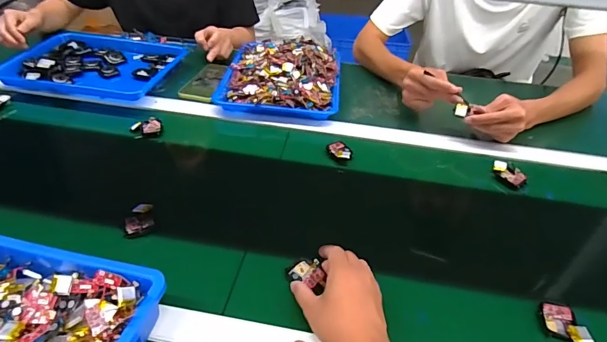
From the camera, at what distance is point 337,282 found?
413mm

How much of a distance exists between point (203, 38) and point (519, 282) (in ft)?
3.349

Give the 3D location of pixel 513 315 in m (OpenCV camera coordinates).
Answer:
(0.246, 0.168, 0.462)

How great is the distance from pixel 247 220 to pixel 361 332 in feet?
3.401

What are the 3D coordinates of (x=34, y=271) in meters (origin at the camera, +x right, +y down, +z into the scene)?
(-0.294, 0.110, 0.432)

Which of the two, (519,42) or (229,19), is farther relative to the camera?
(229,19)

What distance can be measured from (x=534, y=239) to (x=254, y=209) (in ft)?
2.757

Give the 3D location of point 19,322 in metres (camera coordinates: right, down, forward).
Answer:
(-0.269, 0.143, 0.374)

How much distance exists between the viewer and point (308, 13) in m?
1.483

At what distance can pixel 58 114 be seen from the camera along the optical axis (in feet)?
2.494

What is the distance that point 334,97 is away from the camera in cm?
77.6

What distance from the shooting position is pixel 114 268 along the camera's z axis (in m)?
0.410

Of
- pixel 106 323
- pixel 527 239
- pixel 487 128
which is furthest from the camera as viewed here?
pixel 527 239

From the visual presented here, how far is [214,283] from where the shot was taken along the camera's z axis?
19.10 inches

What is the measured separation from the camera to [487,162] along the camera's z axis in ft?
2.261

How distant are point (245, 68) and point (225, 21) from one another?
0.311 meters

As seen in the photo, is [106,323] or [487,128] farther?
[487,128]

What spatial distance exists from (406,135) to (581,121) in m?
0.476

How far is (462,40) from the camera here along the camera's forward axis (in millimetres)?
931

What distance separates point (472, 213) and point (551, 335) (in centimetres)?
64.3

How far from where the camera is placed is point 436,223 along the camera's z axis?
1079mm

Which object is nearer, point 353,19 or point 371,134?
point 371,134

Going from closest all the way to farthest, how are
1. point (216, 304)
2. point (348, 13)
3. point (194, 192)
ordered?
point (216, 304)
point (194, 192)
point (348, 13)
